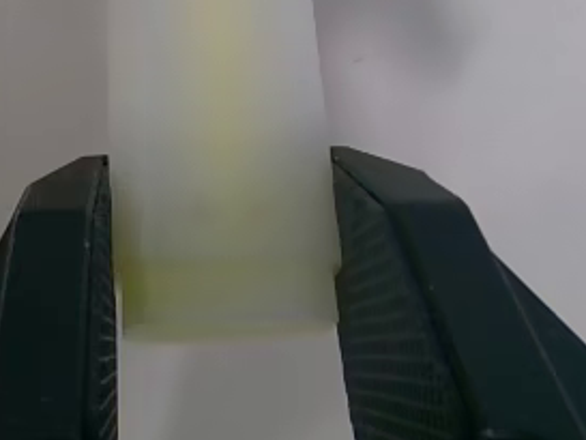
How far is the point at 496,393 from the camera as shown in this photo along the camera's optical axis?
0.066 m

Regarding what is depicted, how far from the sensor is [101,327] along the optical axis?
0.222 feet

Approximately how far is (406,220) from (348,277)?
0.037 feet

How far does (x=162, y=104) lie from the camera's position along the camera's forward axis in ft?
0.282

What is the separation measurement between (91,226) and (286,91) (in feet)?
0.090

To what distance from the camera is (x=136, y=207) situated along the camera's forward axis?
0.275 feet

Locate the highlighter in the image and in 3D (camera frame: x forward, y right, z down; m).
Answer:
(196, 52), at (0.087, -0.010, -0.017)

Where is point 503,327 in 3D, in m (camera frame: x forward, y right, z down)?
(0.070, 0.016, 0.008)

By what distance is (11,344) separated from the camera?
6.4cm

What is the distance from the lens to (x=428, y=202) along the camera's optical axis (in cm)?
7.8

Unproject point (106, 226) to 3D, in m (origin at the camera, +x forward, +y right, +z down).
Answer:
(0.079, -0.018, 0.001)

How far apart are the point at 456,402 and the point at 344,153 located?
1.27 inches

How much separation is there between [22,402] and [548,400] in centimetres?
3.8

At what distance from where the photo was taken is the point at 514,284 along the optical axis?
0.240ft

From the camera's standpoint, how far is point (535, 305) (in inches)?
2.84
